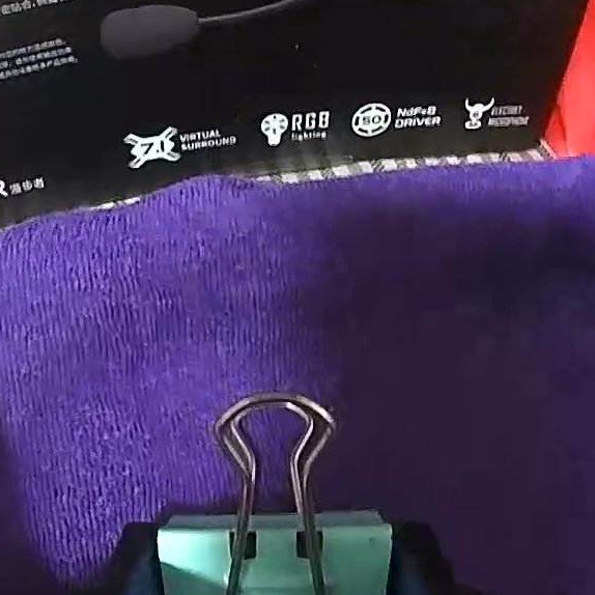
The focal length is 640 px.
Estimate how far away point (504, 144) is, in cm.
19.0
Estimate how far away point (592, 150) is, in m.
0.180
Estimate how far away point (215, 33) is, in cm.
13.8
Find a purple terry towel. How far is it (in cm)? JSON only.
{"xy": [561, 368], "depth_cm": 14.5}
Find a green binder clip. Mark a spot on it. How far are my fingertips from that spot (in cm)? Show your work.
Where the fingertips would meet: at (276, 546), depth ≈ 13.1 cm
Green binder clip: at (256, 584), depth ≈ 10.9 cm
Forward = object depth − fingertip depth = 10.9 − 13.1 = -2.2 cm
Right of the fingertips ≈ -0.3 cm
Down from the fingertips ≈ 0.1 cm
Distance = √(forward² + right² + down²) = √((-2.2)² + (-0.3)² + 0.1²) = 2.2 cm
